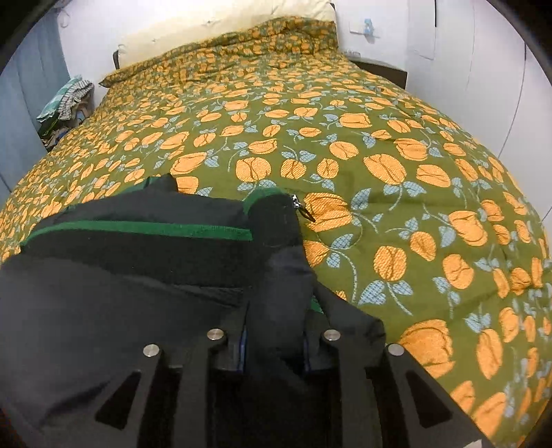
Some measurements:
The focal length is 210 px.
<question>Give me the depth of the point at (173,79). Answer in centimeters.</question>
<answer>74.2</answer>
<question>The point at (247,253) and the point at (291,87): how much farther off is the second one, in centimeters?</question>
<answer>24.4</answer>
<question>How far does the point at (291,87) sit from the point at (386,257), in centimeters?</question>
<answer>42.4</answer>
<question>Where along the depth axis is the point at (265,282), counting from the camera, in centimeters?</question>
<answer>12.1</answer>
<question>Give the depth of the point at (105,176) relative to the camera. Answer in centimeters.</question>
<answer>25.3</answer>
